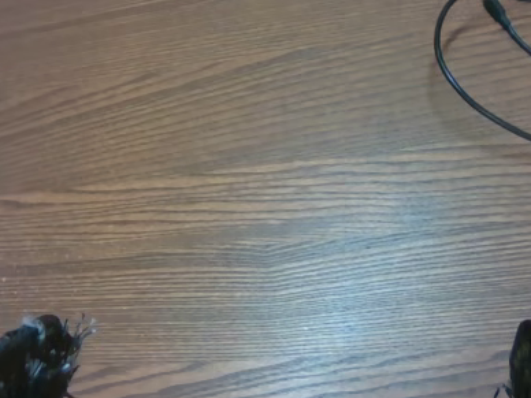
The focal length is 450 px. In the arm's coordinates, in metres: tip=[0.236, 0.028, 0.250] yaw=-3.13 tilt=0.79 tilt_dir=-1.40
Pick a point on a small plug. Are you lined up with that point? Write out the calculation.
Small plug: pixel (494, 7)
Going straight down, the gripper lands at: (354, 341)
Error right in the image ≈ 0.139 m
Error up in the image ≈ 0.289 m
Image right, in the arm's axes = (cos(yaw), sin(yaw)) = (cos(-3.13), sin(-3.13)) = (-1.000, -0.012)
Image up, in the arm's axes = (-sin(yaw), cos(yaw)) = (0.012, -1.000)
Move = error right × image right + error up × image up = 0.139 × (-1.000, -0.012) + 0.289 × (0.012, -1.000) = (-0.136, -0.291) m
New position = tip + move = (0.236, 0.028) + (-0.136, -0.291) = (0.100, -0.263) m
Distance to move = √((-0.136)² + (-0.291)²) = 0.321 m
Lined up (within 0.02 m)? 0.321 ≥ 0.02, so no
